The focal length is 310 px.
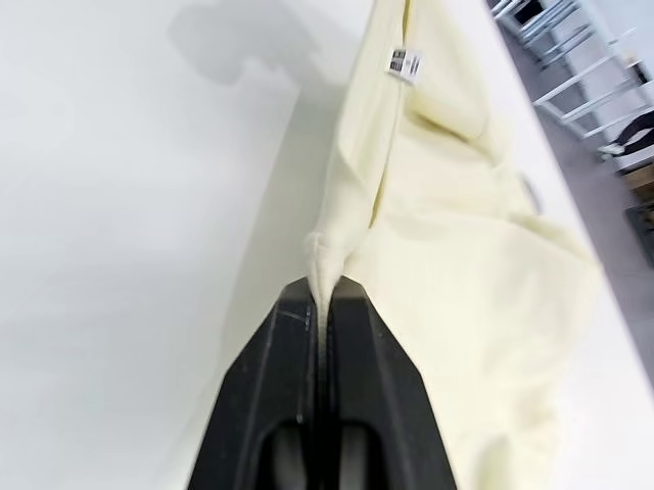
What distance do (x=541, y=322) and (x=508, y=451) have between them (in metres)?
0.103

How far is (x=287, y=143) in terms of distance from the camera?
17.9 centimetres

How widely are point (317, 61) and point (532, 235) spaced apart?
222 mm

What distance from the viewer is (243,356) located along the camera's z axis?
0.064m

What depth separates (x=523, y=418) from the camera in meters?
0.206

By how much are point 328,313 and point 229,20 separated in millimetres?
207

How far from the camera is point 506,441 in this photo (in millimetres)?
190

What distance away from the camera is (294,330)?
2.62 inches

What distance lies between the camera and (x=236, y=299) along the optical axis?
13.5 centimetres

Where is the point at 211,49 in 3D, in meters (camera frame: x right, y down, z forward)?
(-0.065, -0.120, 0.175)

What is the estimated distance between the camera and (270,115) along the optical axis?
180 mm

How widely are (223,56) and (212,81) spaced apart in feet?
0.072

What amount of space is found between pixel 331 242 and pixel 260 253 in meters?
0.062

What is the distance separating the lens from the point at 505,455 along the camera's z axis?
18.5 cm

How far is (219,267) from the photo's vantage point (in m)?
0.137

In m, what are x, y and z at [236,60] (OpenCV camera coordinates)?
(-0.053, -0.118, 0.182)

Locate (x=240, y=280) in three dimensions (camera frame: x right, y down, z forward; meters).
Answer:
(-0.039, 0.008, 0.139)
